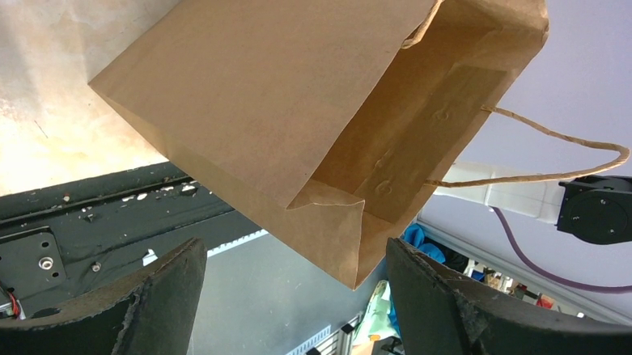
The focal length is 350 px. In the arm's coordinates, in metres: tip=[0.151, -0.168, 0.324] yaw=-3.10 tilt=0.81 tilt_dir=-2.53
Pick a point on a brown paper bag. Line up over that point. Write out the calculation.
Brown paper bag: pixel (311, 117)
Spot straight below the gripper: (94, 111)
Offset right in the image ~ 0.035 m
Offset up in the image ~ 0.042 m
Image right, in the arm's axes = (cos(yaw), sin(yaw)) = (cos(-3.10), sin(-3.10)) = (-0.999, -0.042)
Image up, in the arm's axes = (-sin(yaw), cos(yaw)) = (0.042, -0.999)
Move = offset right * image right + offset up * image up = 0.035 * (-0.999, -0.042) + 0.042 * (0.042, -0.999) = (-0.033, -0.043) m
Goal = tip + move = (0.151, -0.168) + (-0.033, -0.043) = (0.118, -0.211) m
Length of the move = sqrt((-0.033)**2 + (-0.043)**2) = 0.054 m
Lined up to begin with (within 0.02 m)? 0.054 >= 0.02, so no
